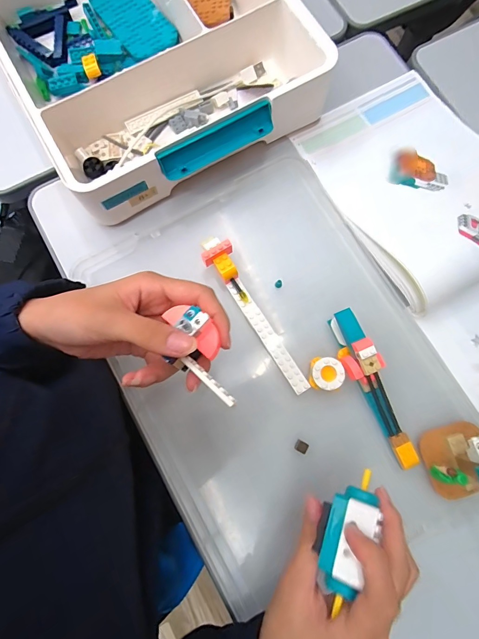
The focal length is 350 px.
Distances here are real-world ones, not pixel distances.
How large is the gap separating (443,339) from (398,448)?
0.126 m

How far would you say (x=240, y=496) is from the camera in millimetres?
343

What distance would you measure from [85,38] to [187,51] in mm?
166

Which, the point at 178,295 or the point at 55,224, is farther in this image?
the point at 55,224

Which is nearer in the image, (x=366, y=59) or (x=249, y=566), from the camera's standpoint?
(x=249, y=566)

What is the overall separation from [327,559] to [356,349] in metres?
0.170

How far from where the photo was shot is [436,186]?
1.263 feet

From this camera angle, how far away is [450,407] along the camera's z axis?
1.138ft

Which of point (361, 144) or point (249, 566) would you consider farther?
point (361, 144)

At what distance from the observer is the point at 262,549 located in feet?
1.044

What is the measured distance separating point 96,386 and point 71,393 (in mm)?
38

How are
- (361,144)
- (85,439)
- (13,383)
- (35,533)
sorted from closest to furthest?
(35,533) < (13,383) < (85,439) < (361,144)

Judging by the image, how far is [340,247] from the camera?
386 mm

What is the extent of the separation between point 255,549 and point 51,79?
548mm

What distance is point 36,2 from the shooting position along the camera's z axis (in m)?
0.434

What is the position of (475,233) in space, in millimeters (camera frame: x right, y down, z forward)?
(232, -85, 345)

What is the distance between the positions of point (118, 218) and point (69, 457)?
0.250 m

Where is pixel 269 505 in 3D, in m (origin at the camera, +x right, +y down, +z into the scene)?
(0.029, 0.178, 0.336)

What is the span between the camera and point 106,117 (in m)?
0.387

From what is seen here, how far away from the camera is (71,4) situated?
44.5 cm

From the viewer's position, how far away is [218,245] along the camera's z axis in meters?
0.348

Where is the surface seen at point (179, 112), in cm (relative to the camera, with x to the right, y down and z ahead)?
(-6.9, -24.1, 40.7)

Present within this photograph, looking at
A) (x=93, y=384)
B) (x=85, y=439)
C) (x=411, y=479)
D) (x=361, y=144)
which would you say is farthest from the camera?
(x=361, y=144)
